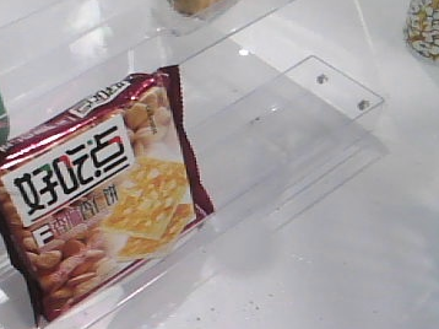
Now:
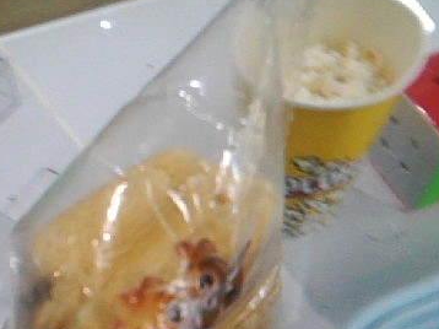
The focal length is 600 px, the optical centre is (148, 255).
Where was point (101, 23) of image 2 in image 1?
out of view
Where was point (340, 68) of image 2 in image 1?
out of view
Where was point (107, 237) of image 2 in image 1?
out of view
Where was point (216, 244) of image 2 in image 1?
out of view
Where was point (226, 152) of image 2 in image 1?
out of view
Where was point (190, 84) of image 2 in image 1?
out of view
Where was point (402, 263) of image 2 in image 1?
out of view
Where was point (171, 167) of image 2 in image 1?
out of view
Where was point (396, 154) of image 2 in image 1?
out of view
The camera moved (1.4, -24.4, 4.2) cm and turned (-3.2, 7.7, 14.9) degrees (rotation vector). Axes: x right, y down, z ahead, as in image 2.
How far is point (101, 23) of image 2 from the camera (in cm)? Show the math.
Match in image 1: out of view, so can't triangulate
Estimated depth ≈ 68.8 cm
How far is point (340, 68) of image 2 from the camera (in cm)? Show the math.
Match in image 1: out of view, so can't triangulate
Estimated depth ≈ 41.2 cm
